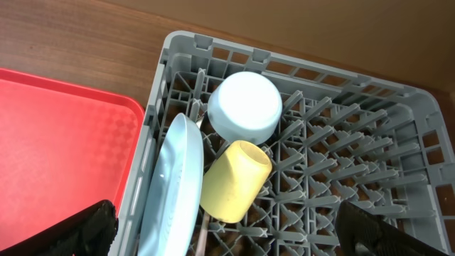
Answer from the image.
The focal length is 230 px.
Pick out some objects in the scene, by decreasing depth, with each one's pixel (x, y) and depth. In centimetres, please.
gray dish rack: [383, 147]; 38.4 cm
red tray: [66, 148]; 34.3 cm
white cup: [246, 106]; 33.2 cm
yellow cup: [234, 180]; 26.4 cm

